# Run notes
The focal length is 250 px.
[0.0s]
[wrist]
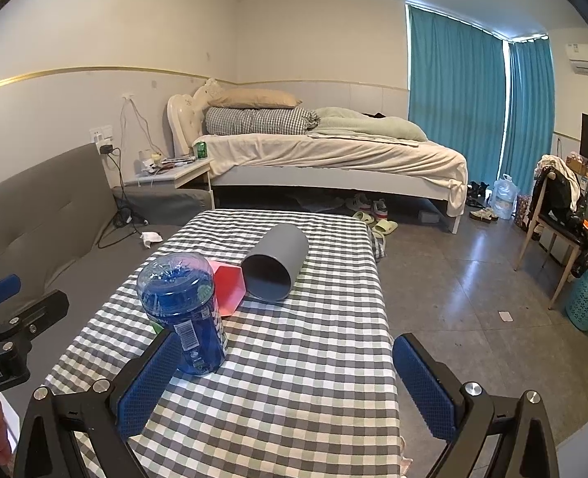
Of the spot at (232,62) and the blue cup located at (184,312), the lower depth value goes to the blue cup located at (184,312).
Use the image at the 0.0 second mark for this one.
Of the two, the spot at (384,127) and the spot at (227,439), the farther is the spot at (384,127).
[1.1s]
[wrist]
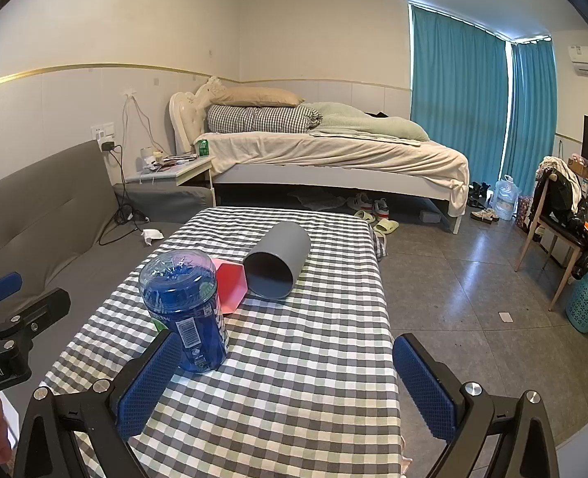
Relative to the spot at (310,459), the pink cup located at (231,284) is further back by 0.16 m.
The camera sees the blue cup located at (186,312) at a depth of 0.18 m.
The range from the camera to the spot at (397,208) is 1.93 m.
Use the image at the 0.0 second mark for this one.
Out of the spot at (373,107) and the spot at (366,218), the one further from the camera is the spot at (373,107).
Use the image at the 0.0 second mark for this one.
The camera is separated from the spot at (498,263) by 1.31 m.
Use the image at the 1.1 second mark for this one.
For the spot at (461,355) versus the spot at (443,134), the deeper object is the spot at (443,134).
